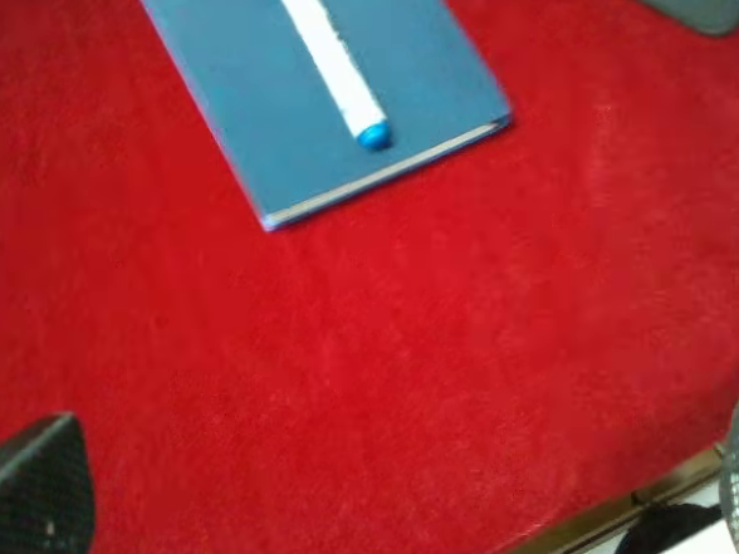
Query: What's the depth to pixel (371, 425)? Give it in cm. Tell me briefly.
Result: 38 cm from the camera.
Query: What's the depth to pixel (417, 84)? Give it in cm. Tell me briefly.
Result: 42 cm from the camera.
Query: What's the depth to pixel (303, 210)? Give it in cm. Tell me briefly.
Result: 40 cm from the camera.
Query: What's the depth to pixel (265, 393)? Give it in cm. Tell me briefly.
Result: 38 cm from the camera.
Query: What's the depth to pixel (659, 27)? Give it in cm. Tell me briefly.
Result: 46 cm from the camera.
